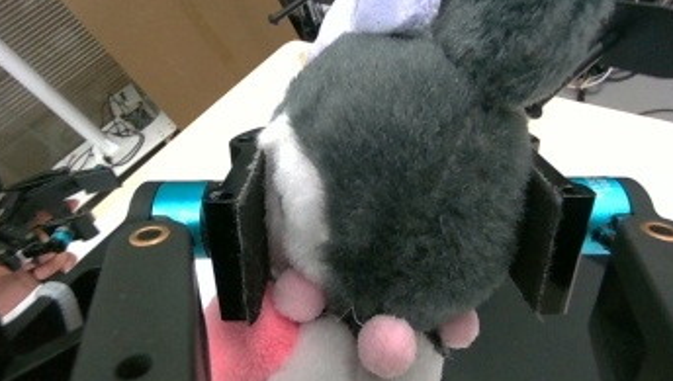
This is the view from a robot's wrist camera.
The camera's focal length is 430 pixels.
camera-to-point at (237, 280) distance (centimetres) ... 8.3
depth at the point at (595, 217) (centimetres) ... 8.4
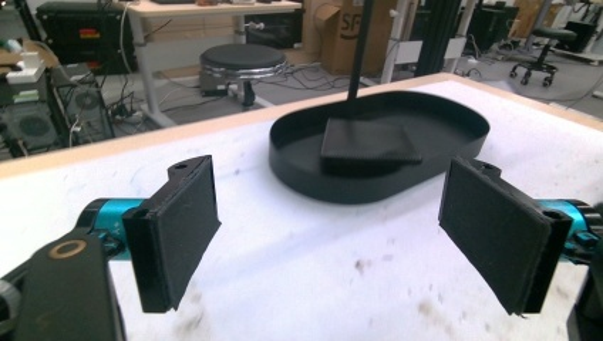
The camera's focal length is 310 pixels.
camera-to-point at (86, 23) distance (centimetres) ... 200.0
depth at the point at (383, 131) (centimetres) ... 35.2
